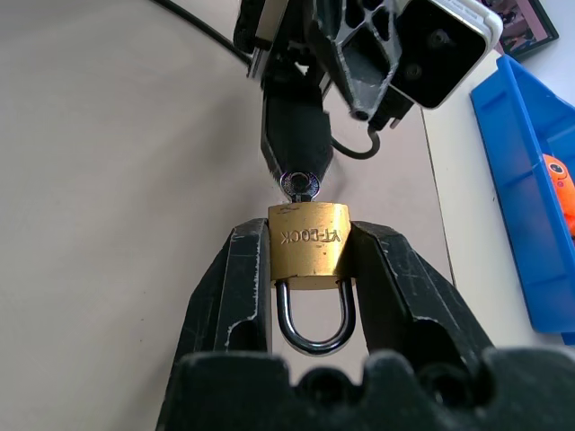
Q1. Give me the depth of pixel (375, 186). [inches] Tell me briefly.
A1. Maybe 12.0in.

Q2. In this picture, how far from the camera is the brass padlock seen at (310, 245) (inches)? Tell me briefly.
A2. Approximately 3.7in.

Q3. distance camera pixel (545, 235)
[inches] Tell me briefly.
A3. Depth: 14.3in.

